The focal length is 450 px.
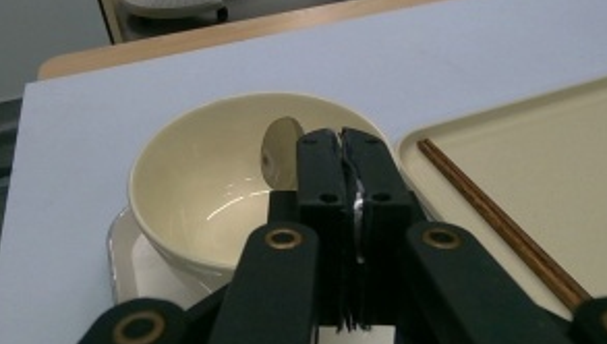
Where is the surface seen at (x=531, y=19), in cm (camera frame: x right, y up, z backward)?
(24.2, 16.2, -47.3)

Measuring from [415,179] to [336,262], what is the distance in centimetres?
20.4

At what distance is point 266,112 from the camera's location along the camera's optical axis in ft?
0.83

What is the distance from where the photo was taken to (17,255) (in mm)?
252

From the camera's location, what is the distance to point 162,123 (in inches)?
13.58

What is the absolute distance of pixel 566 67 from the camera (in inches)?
15.71

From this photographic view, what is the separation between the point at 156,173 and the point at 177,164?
0.053ft

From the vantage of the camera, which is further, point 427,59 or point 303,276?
point 427,59

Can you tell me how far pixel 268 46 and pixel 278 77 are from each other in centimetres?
5.9

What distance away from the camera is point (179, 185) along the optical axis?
0.23 meters

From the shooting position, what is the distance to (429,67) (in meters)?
0.40

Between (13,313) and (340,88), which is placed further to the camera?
(340,88)

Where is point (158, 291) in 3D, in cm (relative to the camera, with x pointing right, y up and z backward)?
(-7.4, -6.1, -23.2)

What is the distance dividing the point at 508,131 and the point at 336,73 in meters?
0.15

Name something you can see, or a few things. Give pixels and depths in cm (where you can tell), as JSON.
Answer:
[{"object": "metal spoon", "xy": [280, 150]}, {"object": "cream bowl", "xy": [204, 193], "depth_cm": 24.8}, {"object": "square cream plate", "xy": [123, 255], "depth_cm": 24.1}]

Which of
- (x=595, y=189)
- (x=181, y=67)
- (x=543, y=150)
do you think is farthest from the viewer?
(x=181, y=67)

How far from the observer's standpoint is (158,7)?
1.80m

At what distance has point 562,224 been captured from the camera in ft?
0.86
